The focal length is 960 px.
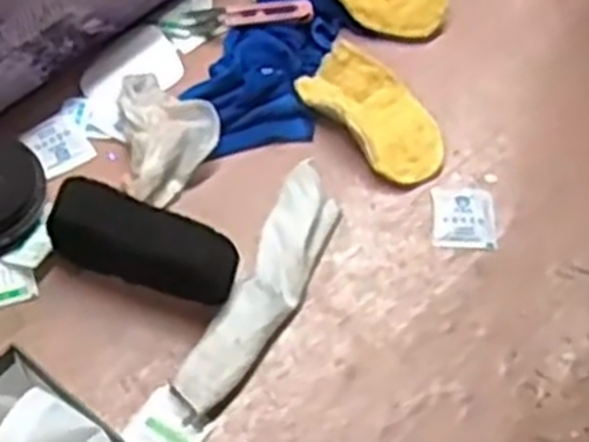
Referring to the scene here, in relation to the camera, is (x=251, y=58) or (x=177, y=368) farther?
(x=251, y=58)

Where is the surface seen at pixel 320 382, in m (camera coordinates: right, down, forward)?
(0.016, 0.104, 0.614)

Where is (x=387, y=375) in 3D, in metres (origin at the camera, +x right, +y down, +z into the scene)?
(0.059, 0.100, 0.617)

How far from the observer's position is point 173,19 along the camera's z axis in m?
0.777

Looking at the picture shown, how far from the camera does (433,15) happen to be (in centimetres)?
78.0

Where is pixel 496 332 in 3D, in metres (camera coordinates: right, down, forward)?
(0.132, 0.074, 0.639)

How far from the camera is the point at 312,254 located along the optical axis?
65.9cm

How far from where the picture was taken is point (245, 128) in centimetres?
72.2

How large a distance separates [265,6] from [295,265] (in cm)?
23.4

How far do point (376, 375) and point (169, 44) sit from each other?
321 millimetres

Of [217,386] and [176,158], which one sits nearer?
[217,386]

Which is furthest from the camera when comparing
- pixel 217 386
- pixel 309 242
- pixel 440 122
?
pixel 440 122

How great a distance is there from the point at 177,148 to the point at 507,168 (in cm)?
24.0

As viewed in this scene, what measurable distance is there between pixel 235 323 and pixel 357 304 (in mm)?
87

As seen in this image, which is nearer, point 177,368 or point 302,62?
point 177,368

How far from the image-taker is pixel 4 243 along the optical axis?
2.140ft

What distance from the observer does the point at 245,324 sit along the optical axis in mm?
616

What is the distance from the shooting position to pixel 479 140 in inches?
28.66

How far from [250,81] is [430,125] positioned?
0.138 metres

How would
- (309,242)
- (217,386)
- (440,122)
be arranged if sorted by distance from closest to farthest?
(217,386) → (309,242) → (440,122)

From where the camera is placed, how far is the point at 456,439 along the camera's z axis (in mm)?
594

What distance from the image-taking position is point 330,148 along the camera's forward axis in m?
0.718

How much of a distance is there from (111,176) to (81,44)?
0.118m
